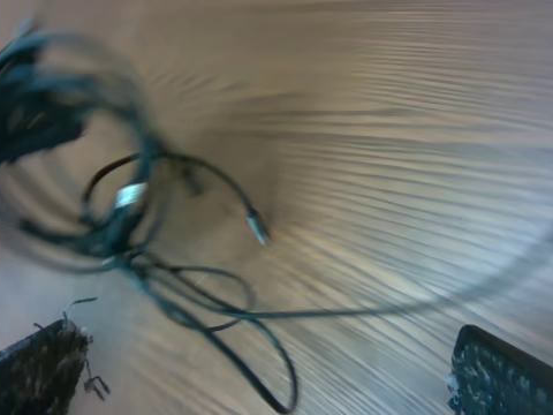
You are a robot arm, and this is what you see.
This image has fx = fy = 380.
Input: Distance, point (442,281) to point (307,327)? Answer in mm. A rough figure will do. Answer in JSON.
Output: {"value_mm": 112}
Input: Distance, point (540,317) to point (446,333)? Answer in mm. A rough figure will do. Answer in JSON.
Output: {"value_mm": 55}
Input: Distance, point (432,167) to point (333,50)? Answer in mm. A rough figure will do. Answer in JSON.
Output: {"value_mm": 148}
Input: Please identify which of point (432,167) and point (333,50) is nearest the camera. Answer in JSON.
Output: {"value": "point (432,167)"}
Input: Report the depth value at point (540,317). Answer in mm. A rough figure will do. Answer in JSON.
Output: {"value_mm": 220}
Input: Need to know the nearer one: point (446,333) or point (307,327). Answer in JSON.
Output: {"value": "point (446,333)"}
